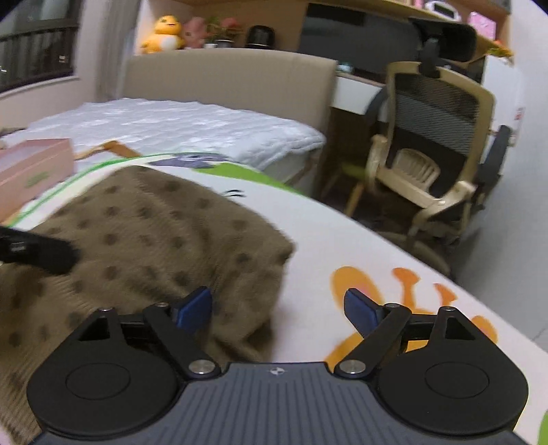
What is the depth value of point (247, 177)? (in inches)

About 13.7 in

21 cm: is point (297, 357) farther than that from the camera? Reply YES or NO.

NO

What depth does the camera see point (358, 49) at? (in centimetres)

About 109.0 cm

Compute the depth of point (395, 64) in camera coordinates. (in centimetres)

About 72.2 cm

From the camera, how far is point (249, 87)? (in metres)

About 1.057 m

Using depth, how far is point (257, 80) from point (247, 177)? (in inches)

About 36.6 in

